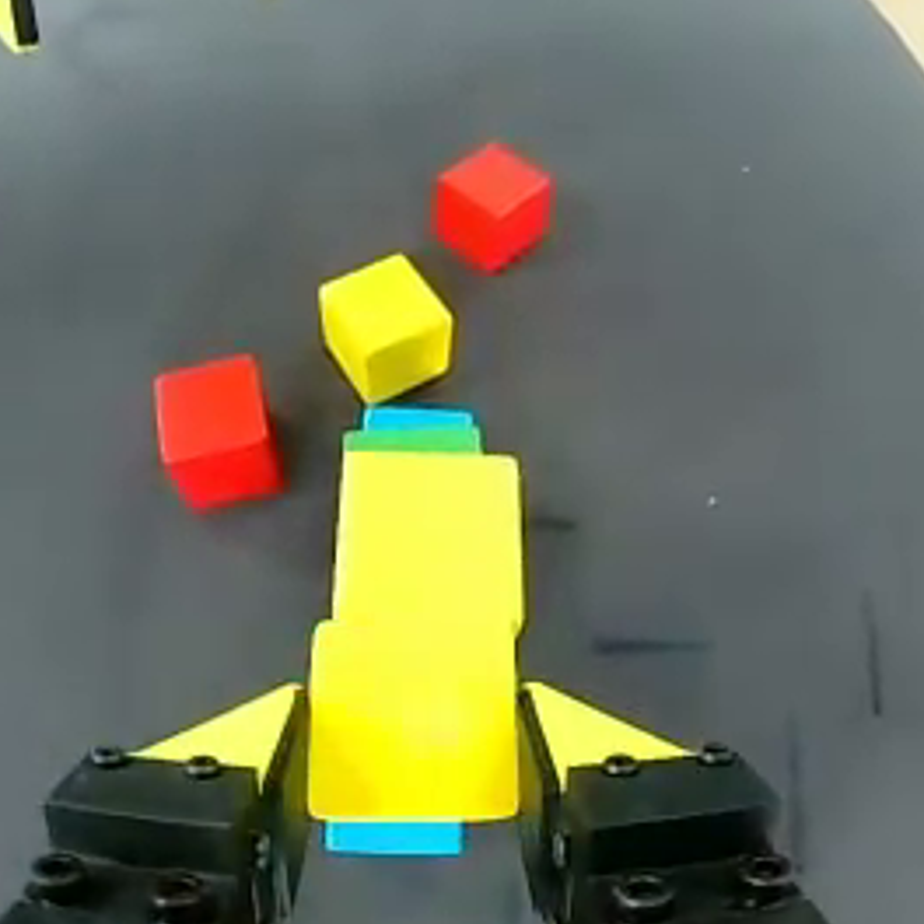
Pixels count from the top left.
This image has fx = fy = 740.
Operator: Set the gripper width for the red cube at (491, 208): how wide is it?
[a] 6.4 cm
[b] 4.2 cm
Robot: [b]
